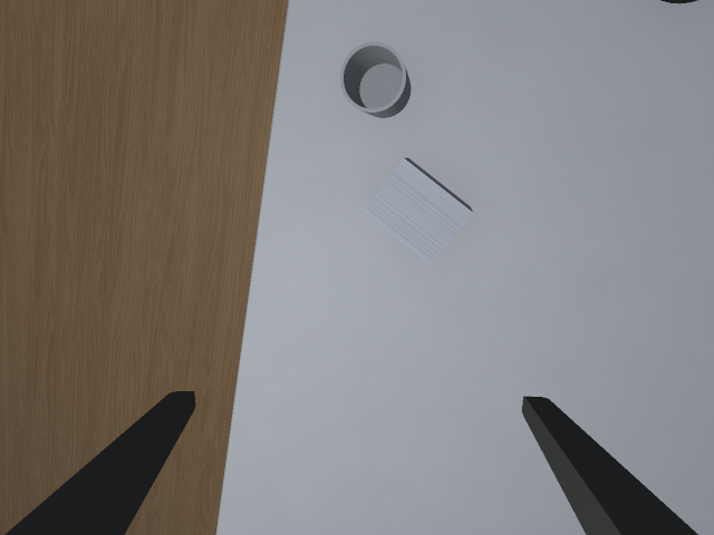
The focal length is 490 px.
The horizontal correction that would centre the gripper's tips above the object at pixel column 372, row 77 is 12.6 centimeters.
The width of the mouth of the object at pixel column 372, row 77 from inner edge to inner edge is 4.9 centimeters.
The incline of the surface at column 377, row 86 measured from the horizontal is 0°.
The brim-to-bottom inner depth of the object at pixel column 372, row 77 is 7.4 centimeters.
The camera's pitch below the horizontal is 74°.
